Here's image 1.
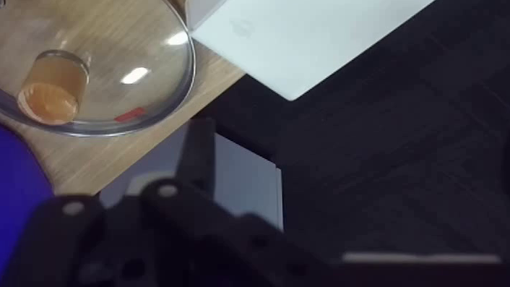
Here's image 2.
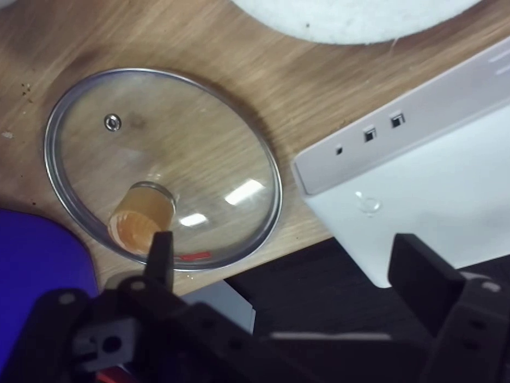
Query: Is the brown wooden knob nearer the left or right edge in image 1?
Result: Left.
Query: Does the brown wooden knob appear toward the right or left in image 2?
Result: Left.
